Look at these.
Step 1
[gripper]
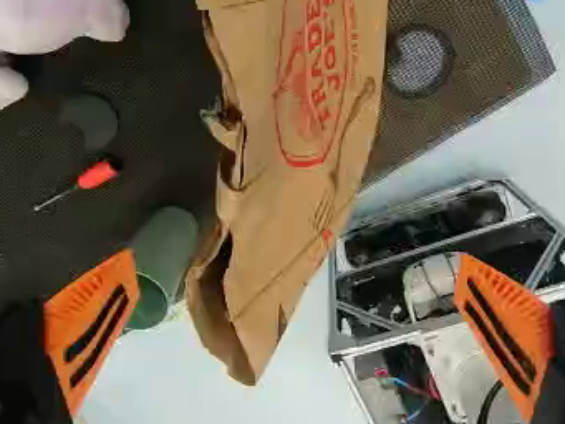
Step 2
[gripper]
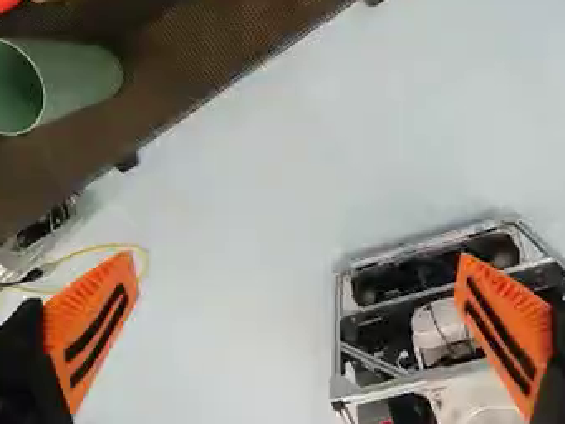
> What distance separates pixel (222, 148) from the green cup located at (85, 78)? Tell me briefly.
76.9cm
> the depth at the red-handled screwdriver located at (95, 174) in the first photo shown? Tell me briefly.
Maybe 56.1cm.
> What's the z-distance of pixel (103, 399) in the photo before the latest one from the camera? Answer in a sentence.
It's roughly 180.1cm from the lens.
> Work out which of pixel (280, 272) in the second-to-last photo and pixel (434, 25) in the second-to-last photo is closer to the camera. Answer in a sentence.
Pixel (280, 272) in the second-to-last photo is in front.
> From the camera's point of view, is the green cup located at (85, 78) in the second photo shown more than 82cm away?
no
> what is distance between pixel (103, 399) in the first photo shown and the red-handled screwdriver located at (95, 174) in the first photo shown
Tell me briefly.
roughly 159.0cm
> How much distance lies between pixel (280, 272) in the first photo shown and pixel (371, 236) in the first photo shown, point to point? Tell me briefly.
Around 84.9cm.
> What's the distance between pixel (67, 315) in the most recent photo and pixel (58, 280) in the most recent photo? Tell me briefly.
Around 152.3cm, point to point.
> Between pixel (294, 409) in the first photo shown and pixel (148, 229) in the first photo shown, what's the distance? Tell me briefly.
approx 142.8cm
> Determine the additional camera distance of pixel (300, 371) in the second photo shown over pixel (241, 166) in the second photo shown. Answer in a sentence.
Depth difference is 25.6cm.
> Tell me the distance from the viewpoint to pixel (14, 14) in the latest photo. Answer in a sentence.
It's 49.7cm away.
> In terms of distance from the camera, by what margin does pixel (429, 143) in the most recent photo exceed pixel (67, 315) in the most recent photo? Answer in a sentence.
Depth difference is 96.7cm.
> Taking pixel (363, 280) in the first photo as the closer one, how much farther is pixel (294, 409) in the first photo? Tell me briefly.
Just about 76.9cm.
